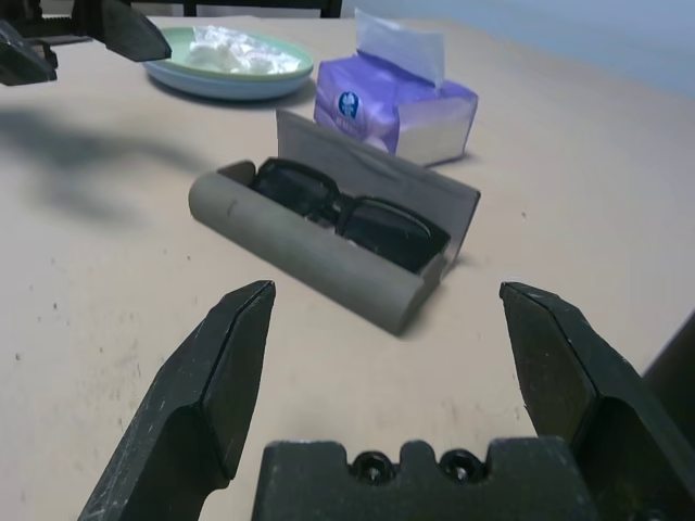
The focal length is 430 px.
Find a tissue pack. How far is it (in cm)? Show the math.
Location: (387, 97)
Edges: (321, 66), (474, 113)
Size in the image = sqrt((474 - 321)^2 + (113 - 66)^2) = 160 px
Physical size: about 14.5 cm
Distance = focal length * physical size / size in the image = 430 * 14.5 / 160 = 39.0 cm
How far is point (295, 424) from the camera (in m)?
0.170
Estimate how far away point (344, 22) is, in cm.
89.9
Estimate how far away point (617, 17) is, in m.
1.111
